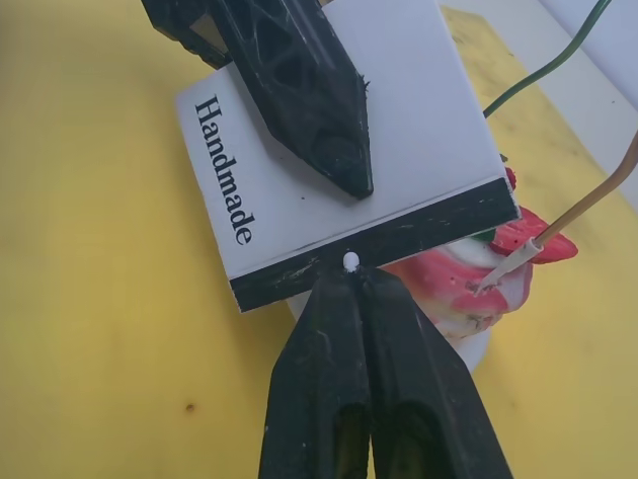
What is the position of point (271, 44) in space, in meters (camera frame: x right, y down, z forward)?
(-0.013, -0.054, 0.111)

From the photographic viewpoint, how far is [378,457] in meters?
0.066

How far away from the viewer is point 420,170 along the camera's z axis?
109 mm

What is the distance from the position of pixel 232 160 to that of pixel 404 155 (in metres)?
0.055

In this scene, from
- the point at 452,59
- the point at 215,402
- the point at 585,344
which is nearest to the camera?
the point at 452,59

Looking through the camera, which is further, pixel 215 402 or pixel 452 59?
pixel 215 402

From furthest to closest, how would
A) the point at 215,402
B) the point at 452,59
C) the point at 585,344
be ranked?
the point at 585,344, the point at 215,402, the point at 452,59

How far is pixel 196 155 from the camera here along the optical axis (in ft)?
0.445

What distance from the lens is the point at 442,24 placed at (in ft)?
0.356

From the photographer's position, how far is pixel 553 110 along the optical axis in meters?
0.453

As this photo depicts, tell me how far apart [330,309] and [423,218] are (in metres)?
0.047

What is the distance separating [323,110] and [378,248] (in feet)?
0.134

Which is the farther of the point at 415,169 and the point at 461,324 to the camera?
the point at 461,324

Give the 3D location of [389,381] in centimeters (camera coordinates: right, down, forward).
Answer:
(1.1, 2.2, 6.4)

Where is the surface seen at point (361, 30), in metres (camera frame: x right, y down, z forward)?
(0.012, -0.060, 0.115)

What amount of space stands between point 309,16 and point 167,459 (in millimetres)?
158

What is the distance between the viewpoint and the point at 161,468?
0.147 metres

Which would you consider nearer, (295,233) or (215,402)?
(295,233)

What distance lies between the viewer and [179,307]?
18.0cm

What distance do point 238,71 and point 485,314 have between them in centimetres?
13.0

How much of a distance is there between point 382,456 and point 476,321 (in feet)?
0.378

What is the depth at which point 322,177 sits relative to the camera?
0.118m

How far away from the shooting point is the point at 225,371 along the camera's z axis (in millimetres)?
172
